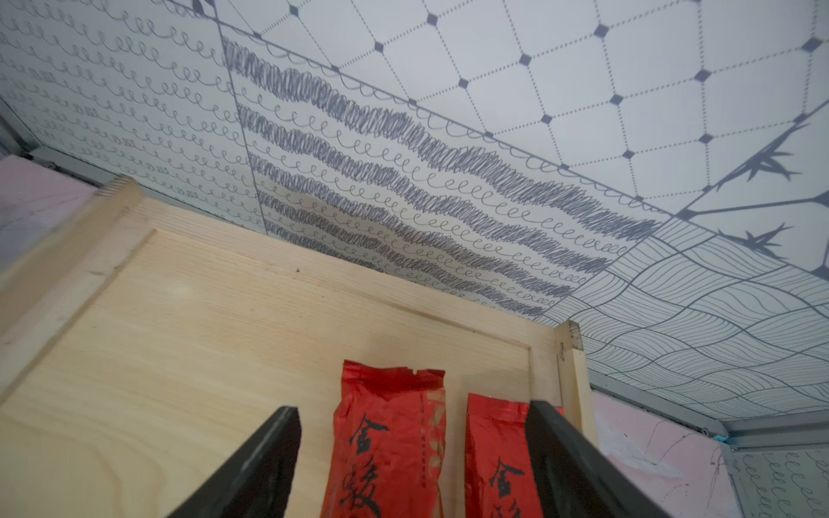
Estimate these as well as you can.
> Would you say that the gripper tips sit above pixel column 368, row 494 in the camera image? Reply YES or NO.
YES
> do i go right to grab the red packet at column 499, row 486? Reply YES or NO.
YES
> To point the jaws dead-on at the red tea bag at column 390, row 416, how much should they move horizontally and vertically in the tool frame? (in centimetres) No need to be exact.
left 1; down 3
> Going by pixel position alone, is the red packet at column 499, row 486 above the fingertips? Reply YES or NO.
NO
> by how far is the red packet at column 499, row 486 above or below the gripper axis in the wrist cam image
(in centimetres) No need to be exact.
down 6
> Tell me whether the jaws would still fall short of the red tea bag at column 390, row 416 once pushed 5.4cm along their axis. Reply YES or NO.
NO
